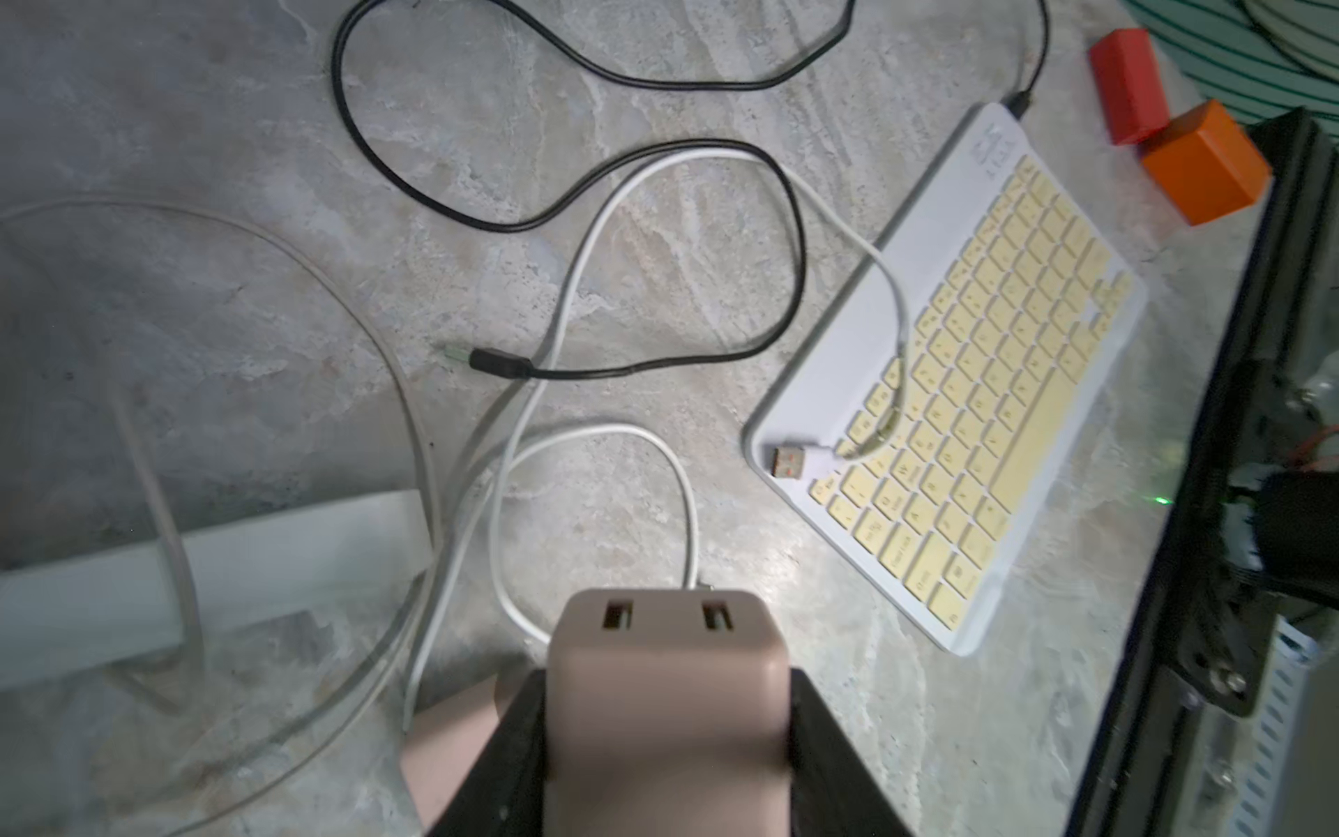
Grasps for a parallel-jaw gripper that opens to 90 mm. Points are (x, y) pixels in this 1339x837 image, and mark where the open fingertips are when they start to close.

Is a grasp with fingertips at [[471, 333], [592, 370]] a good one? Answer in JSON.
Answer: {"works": false, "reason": "misses"}

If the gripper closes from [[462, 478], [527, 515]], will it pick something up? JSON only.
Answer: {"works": true}

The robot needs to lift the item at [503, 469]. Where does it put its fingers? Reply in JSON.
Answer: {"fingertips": [[468, 455], [540, 474]]}

